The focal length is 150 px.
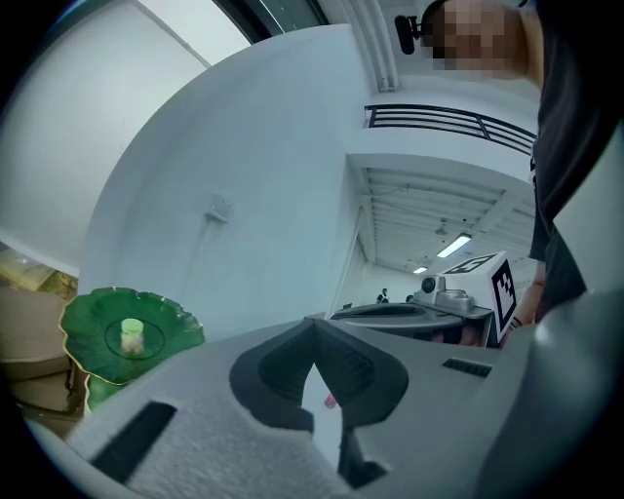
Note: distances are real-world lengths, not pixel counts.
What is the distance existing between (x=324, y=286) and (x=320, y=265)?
345 millimetres

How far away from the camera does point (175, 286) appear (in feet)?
1.316

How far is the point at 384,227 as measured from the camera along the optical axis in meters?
3.122

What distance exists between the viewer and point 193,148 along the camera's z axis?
354 mm

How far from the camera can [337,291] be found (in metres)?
2.144

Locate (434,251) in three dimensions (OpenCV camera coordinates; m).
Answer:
(3.235, 0.131, 3.208)

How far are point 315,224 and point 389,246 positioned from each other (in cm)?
362.2

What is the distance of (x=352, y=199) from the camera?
1.880 metres

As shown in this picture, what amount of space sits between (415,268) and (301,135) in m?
5.340

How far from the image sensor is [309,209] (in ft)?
3.410

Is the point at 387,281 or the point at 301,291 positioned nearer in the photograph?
the point at 301,291

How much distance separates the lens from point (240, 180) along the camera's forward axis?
546mm

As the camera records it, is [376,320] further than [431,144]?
No

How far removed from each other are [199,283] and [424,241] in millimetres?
3957

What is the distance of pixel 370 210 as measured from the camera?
8.210 ft

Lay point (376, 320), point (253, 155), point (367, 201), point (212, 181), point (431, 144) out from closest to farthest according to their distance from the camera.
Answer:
point (376, 320) → point (212, 181) → point (253, 155) → point (431, 144) → point (367, 201)

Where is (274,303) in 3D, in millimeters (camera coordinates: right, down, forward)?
(-238, 372, 918)

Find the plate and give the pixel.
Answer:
(126,331)
